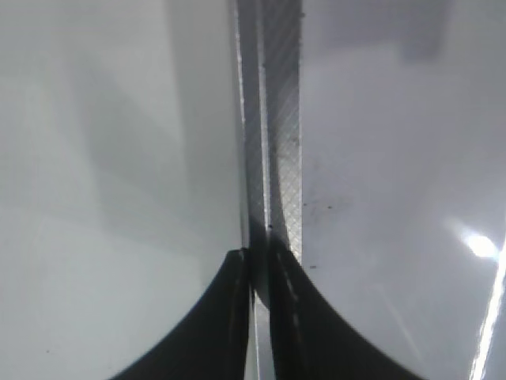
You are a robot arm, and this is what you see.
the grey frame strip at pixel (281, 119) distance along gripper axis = 0.8 cm
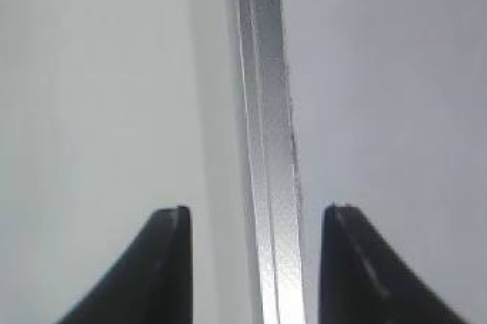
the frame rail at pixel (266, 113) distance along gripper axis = 18.9 cm
